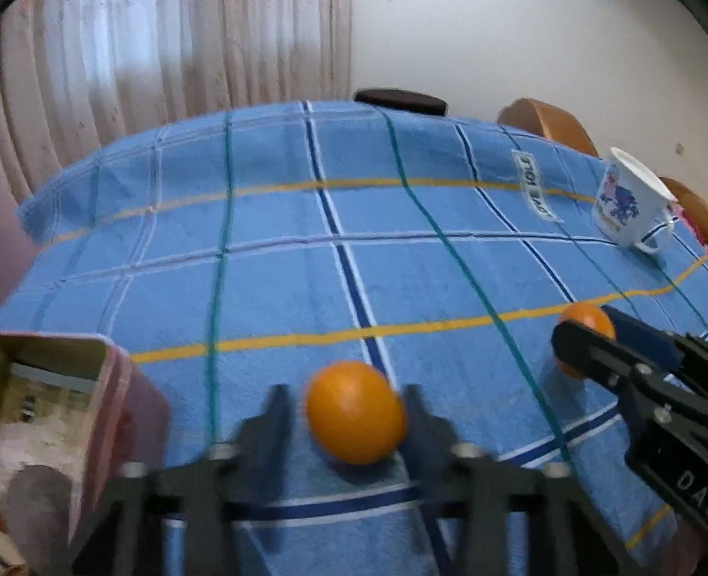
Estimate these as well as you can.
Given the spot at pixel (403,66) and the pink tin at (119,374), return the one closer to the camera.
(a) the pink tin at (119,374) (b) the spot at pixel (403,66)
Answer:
(a)
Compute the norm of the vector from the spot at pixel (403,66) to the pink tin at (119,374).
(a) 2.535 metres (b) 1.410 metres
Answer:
(a)
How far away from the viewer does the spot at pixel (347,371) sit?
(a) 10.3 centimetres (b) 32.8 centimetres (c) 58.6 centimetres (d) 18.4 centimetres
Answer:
(a)
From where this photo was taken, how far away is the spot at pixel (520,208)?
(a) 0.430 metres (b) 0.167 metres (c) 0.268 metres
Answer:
(c)
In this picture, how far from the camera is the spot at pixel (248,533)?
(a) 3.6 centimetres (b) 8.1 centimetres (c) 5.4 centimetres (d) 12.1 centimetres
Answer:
(b)
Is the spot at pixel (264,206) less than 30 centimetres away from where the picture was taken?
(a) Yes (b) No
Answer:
(a)
